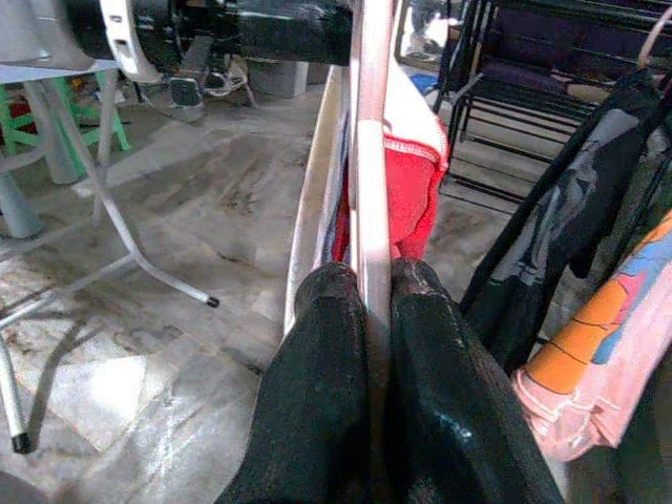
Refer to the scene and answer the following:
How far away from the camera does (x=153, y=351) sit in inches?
37.40

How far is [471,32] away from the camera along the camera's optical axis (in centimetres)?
102.0

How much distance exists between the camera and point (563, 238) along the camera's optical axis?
54.1 cm

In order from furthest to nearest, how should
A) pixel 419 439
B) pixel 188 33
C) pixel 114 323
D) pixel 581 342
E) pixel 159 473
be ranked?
1. pixel 114 323
2. pixel 159 473
3. pixel 581 342
4. pixel 188 33
5. pixel 419 439

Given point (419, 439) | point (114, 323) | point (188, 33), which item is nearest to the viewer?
point (419, 439)

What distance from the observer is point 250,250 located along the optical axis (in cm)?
123.8

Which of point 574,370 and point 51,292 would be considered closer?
point 574,370

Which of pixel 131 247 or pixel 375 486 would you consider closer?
pixel 375 486

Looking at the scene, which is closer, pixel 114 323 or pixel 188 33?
pixel 188 33

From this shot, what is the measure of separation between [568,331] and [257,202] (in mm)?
1093

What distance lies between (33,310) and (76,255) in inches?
9.75

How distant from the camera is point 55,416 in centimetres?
82.6

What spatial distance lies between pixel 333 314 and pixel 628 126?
1.847 ft

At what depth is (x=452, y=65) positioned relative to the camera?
100.7cm

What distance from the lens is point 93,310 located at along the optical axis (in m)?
1.022

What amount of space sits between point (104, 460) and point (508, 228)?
32.53 inches

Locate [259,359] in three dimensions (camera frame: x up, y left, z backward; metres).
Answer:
(-0.252, 0.170, -0.956)

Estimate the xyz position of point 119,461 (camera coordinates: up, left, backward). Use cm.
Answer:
(-39.5, 40.0, -77.8)

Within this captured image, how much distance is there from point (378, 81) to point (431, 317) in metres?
0.054

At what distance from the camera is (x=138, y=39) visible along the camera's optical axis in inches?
7.72

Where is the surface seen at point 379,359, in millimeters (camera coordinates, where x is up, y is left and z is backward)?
(-19, -8, -73)

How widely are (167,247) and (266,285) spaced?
0.327 metres

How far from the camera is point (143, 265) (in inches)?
41.55
